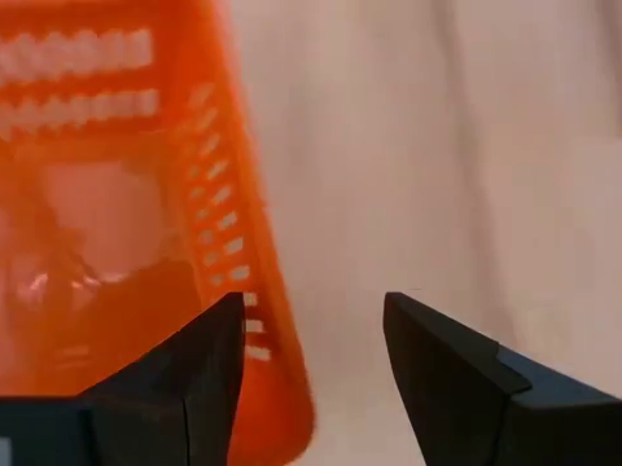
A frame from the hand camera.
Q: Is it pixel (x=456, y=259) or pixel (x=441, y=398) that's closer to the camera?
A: Pixel (x=441, y=398)
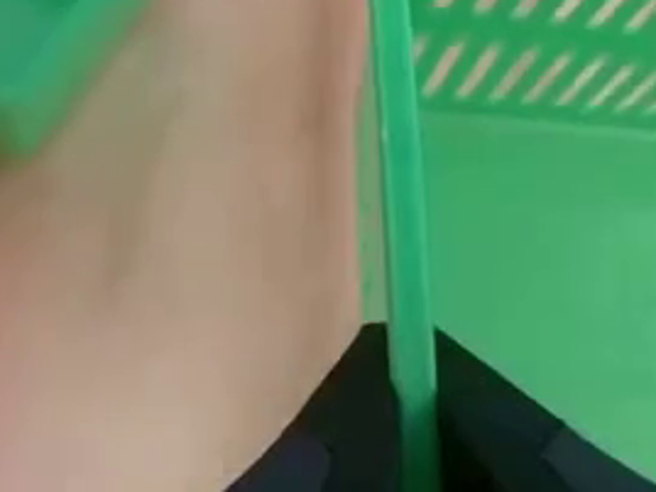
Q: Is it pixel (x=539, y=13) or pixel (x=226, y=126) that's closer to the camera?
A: Pixel (x=539, y=13)
